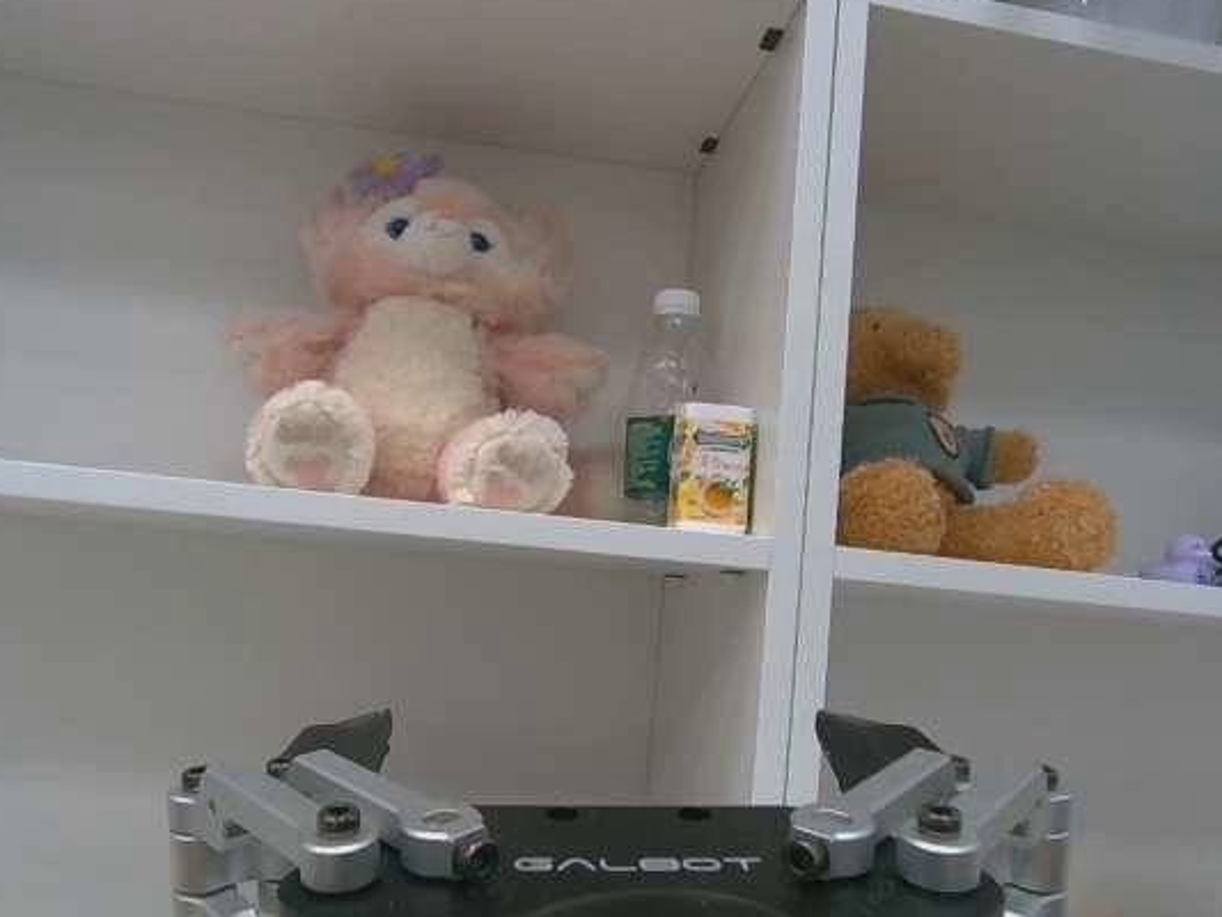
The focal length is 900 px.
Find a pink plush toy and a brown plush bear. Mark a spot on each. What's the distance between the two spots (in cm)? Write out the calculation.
Pink plush toy: at (427, 390), depth ≈ 56.8 cm
Brown plush bear: at (918, 468), depth ≈ 53.3 cm
Gap in the image plane ≈ 30.2 cm
Depth gap = 56.8 - 53.3 = 3.5 cm
Straight-line distance = √(gap in the image plane² + depth gap²) = √(30.2² + 3.5²) = 30.4 cm
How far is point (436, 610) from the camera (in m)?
0.705
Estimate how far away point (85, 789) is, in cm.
66.0
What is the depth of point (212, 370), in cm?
69.4
